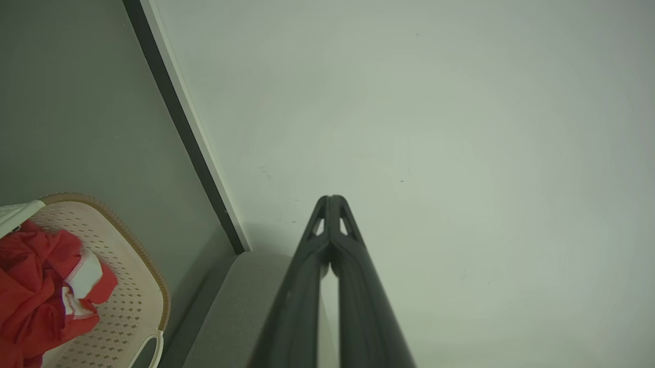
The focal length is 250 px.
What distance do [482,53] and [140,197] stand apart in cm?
78.8

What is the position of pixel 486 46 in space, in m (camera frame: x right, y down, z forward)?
(0.306, -0.295, 0.469)

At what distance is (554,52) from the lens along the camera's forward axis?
0.47 metres

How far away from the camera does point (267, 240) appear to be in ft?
2.72

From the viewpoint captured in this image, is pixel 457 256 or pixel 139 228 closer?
pixel 139 228

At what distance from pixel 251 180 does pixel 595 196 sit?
0.87 metres

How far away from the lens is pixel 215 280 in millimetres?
758

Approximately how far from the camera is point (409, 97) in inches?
21.01

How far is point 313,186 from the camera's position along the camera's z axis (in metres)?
0.71

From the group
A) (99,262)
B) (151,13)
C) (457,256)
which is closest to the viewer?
(99,262)

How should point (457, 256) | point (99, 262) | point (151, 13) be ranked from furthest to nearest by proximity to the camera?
point (457, 256) → point (151, 13) → point (99, 262)

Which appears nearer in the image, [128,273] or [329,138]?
[128,273]

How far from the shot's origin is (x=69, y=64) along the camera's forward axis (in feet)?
1.35

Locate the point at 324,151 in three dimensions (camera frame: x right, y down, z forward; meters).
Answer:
(-0.013, -0.119, 0.647)

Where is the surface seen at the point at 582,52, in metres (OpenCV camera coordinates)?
(0.502, -0.289, 0.456)

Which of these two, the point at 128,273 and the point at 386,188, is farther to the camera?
the point at 386,188

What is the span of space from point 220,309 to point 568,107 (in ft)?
3.18

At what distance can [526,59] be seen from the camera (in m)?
0.48

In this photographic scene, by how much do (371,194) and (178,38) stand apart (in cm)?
58.0

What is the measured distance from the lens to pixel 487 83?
19.90 inches

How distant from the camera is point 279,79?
563 mm

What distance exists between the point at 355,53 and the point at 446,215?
453 mm

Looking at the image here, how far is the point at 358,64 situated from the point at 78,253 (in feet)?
1.97
